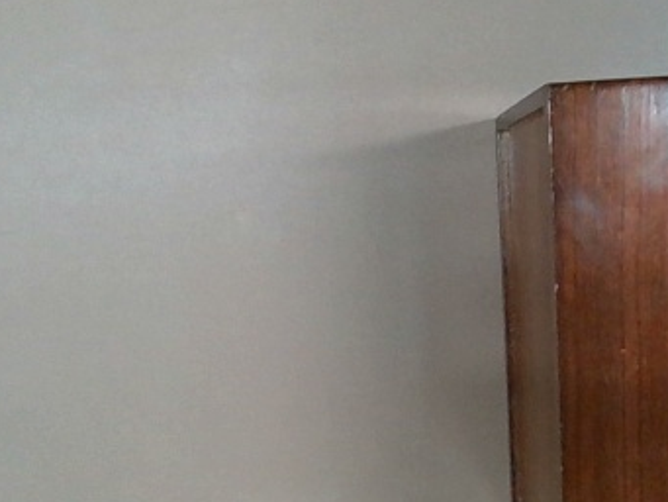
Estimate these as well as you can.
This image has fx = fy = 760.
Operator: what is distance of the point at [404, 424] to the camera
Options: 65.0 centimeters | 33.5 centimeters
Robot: 65.0 centimeters
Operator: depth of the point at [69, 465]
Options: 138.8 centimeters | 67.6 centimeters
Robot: 67.6 centimeters
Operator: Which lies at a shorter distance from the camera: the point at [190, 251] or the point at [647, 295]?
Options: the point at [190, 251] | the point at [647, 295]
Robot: the point at [647, 295]
